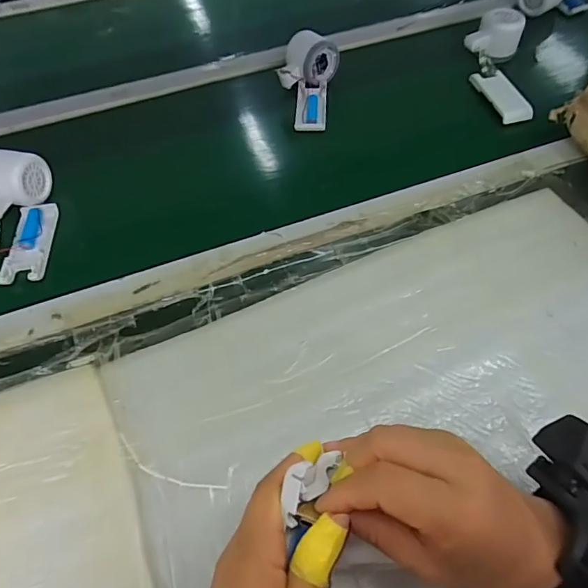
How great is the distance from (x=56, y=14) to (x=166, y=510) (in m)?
0.865

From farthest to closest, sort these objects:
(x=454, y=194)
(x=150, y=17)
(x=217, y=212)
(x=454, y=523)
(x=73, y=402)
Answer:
1. (x=150, y=17)
2. (x=217, y=212)
3. (x=454, y=194)
4. (x=73, y=402)
5. (x=454, y=523)

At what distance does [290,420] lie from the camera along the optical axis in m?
0.376

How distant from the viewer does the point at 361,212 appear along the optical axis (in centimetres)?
48.7

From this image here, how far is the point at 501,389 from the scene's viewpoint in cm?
36.8

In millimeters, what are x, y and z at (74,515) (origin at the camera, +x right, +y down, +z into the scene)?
(-156, 157, 330)

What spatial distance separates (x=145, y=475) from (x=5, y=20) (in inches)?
33.13

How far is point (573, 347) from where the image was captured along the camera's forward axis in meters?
0.380

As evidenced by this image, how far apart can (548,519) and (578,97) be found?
17.65 inches

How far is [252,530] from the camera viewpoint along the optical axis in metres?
0.233

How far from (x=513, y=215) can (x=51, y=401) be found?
46.8 cm

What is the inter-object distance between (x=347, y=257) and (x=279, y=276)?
0.234 feet

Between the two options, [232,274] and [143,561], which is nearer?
[143,561]

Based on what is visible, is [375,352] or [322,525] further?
[375,352]

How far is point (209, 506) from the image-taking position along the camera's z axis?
1.112 feet

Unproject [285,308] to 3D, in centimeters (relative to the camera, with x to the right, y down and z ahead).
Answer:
(-0.7, 1.4, 42.2)

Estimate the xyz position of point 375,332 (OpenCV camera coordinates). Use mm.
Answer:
(73, 34, 403)

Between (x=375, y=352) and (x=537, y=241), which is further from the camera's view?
(x=537, y=241)

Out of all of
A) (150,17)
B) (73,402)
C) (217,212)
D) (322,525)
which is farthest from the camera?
(150,17)

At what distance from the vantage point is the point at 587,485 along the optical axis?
0.822 feet

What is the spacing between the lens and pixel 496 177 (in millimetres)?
500

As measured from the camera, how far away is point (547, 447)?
0.885 ft

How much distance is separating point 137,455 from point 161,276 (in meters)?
0.173
